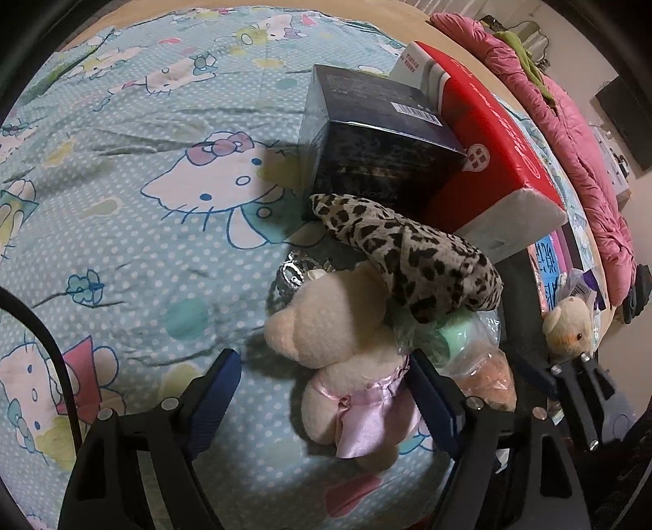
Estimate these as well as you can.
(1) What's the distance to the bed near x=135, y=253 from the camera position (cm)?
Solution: approximately 9.8 cm
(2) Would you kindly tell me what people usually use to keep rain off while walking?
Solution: An umbrella
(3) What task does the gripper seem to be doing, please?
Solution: Reaching for a plush toy
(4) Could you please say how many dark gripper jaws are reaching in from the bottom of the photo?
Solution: Two jaws
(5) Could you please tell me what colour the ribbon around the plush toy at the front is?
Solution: The ribbon is light pink.
